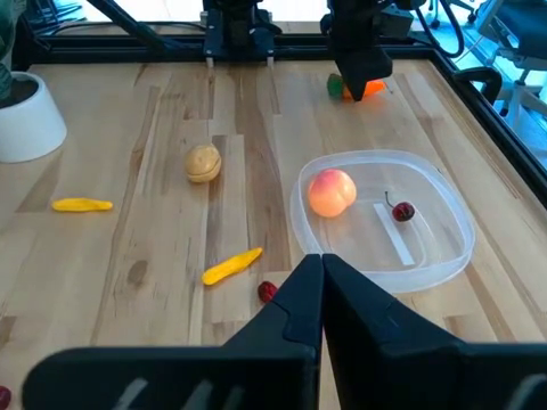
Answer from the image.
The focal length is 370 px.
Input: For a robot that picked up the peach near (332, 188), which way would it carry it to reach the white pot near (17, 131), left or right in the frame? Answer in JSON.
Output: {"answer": "left"}
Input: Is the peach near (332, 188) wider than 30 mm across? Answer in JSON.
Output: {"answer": true}
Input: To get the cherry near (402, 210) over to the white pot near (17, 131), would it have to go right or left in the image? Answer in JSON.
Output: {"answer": "left"}
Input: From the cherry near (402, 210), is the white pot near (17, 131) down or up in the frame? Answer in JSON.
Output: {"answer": "up"}
